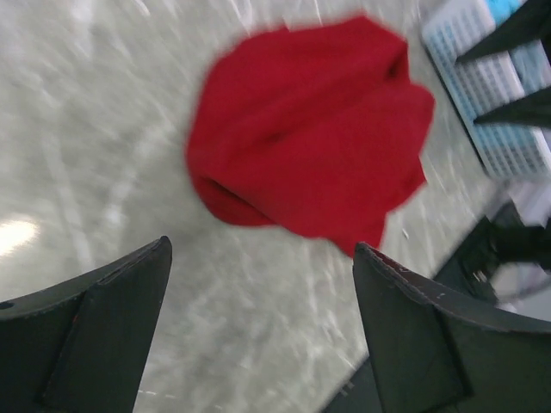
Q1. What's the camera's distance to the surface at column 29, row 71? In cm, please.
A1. That's 24.2 centimetres.

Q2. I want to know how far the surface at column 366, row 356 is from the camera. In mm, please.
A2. Estimated at 373 millimetres.

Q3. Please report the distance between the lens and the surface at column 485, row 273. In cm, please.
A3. Close to 50.6 centimetres.

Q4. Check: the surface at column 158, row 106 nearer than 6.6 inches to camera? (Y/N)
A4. N

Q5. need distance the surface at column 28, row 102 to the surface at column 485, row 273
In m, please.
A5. Looks like 0.590 metres.

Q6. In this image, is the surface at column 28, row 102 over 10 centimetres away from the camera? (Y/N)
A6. Y

